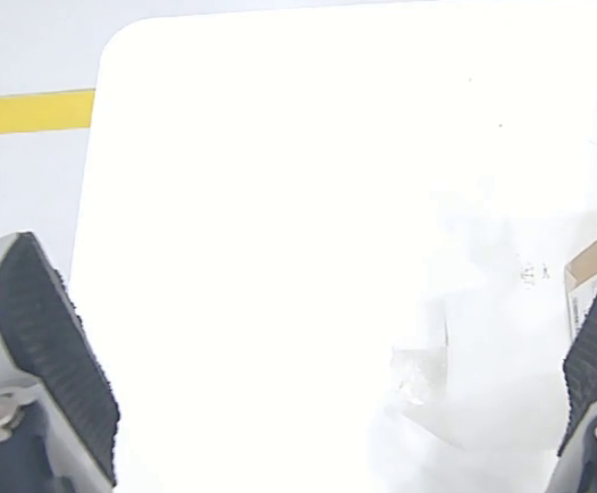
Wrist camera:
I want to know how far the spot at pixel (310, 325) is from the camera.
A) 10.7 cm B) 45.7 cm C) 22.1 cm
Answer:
B
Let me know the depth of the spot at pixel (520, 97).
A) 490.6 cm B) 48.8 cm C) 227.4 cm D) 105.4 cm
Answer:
B
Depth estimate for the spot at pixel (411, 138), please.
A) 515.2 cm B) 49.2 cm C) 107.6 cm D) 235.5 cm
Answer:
B
